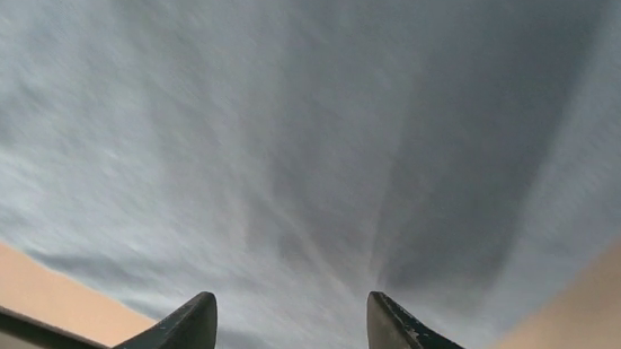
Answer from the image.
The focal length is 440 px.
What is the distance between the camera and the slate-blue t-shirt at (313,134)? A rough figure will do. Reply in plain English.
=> That's 0.13 metres.
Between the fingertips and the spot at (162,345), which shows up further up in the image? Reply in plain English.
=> In the image, the fingertips appear further up.
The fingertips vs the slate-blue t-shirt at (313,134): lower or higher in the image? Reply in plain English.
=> In the image, the fingertips appear lower than the slate-blue t-shirt at (313,134).
